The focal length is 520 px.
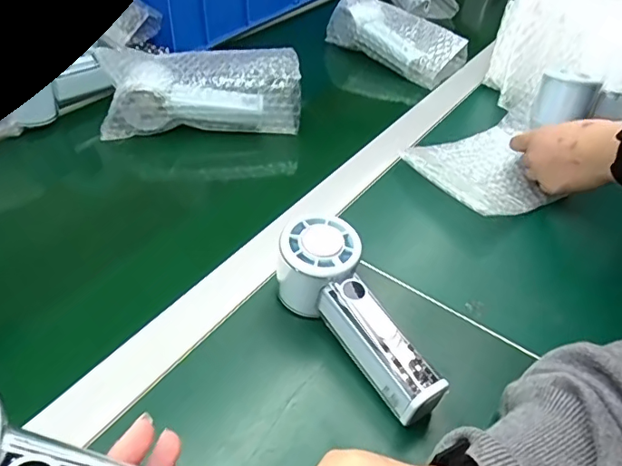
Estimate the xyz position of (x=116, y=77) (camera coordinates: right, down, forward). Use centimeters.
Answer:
(-20.3, -16.3, 54.3)

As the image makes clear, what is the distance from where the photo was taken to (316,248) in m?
0.364

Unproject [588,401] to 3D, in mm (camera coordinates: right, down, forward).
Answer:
(150, 91, 280)

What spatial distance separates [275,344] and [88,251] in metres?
0.687

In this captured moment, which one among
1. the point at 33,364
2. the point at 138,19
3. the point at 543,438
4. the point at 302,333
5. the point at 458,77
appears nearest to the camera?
the point at 543,438

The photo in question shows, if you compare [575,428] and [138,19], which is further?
[138,19]

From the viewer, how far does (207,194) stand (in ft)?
3.025

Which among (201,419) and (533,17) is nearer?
(201,419)

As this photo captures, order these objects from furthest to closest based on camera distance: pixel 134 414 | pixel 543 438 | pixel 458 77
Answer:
pixel 458 77, pixel 134 414, pixel 543 438

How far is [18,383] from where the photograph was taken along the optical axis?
898 mm

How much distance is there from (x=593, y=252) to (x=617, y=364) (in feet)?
0.771

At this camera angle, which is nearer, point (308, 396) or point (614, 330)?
point (308, 396)

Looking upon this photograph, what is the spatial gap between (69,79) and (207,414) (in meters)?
0.432

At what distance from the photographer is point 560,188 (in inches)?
19.66

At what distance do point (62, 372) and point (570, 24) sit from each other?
3.521ft

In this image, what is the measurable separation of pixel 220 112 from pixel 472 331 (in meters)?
0.339

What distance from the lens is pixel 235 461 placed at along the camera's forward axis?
0.309m

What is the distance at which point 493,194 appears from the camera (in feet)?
1.649

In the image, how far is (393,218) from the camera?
58.1 cm

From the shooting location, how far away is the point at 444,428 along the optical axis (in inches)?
13.24

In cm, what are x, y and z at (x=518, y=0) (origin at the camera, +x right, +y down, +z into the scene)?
(28.3, -31.7, 70.8)

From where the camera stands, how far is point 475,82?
2.348 feet

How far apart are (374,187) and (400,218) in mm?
48
